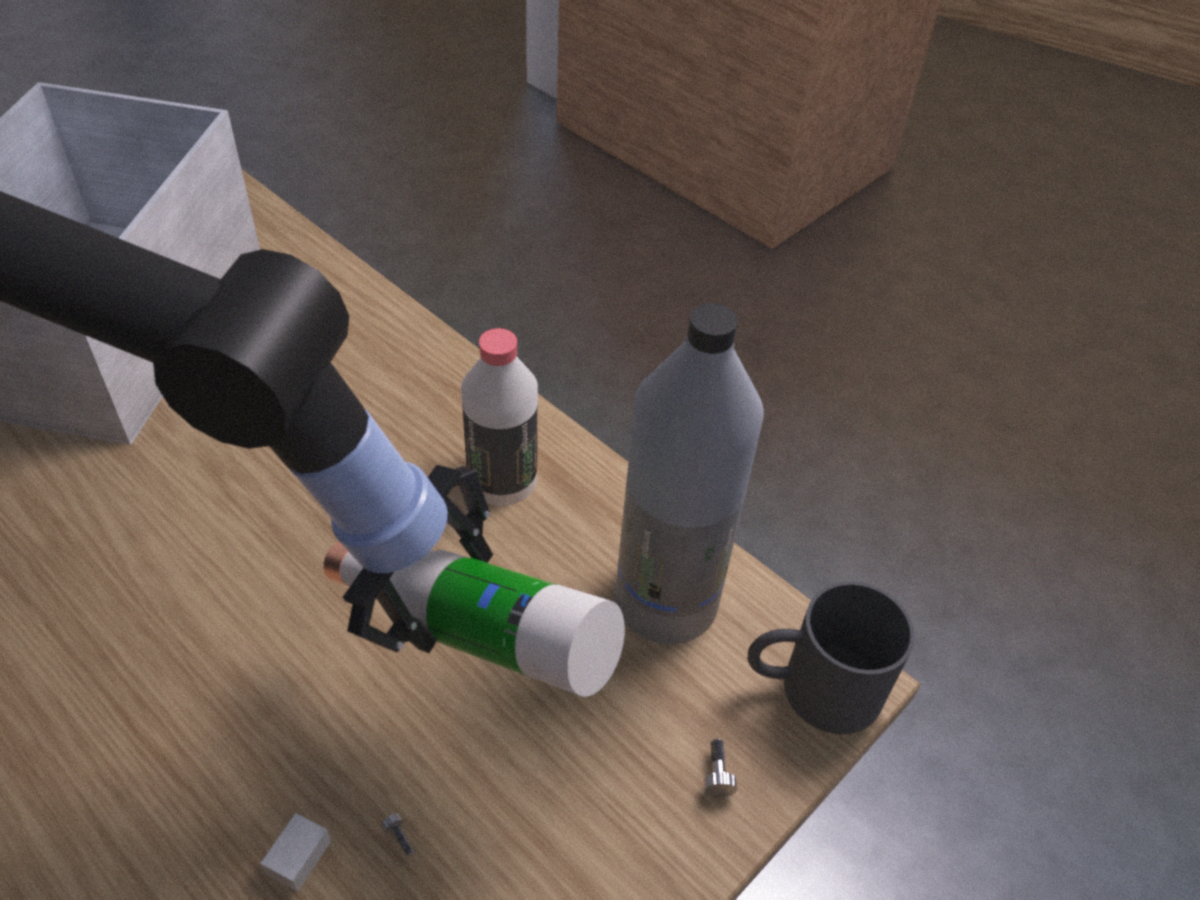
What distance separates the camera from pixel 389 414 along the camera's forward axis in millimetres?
1026

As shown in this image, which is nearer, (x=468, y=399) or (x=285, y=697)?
(x=285, y=697)

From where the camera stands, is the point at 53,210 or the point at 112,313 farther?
the point at 53,210

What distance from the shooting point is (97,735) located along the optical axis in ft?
2.608

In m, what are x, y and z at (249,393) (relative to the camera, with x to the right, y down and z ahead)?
(-0.169, -0.027, 0.516)

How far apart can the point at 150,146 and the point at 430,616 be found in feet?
2.246

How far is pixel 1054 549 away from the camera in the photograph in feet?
6.099

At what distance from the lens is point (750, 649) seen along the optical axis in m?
0.806

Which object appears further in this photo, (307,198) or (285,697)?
(307,198)

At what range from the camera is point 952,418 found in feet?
6.761

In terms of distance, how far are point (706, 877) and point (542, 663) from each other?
0.227 metres

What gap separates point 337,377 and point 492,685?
0.352 metres

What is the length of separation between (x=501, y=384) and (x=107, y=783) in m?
0.412

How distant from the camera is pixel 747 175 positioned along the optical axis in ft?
7.615

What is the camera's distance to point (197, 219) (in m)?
1.035

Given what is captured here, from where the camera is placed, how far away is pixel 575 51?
8.218ft

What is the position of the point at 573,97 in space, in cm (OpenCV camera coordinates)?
(-6.4, -85.5, 259.4)
